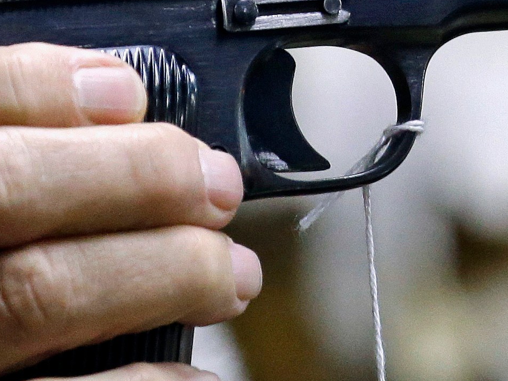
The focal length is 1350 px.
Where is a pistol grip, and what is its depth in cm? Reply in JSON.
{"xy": [125, 347], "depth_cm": 25.0}
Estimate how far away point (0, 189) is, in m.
0.23
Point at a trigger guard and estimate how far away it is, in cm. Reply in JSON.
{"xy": [391, 152], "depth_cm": 28.2}
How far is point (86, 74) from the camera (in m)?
0.24
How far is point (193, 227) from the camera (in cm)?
24.6
